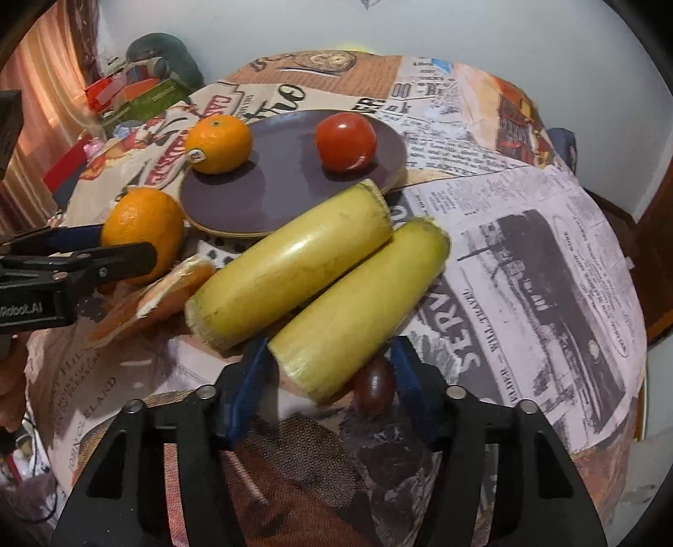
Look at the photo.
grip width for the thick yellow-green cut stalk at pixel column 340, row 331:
3.4 cm
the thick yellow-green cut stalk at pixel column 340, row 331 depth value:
10.1 cm
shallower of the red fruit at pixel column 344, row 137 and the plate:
The red fruit
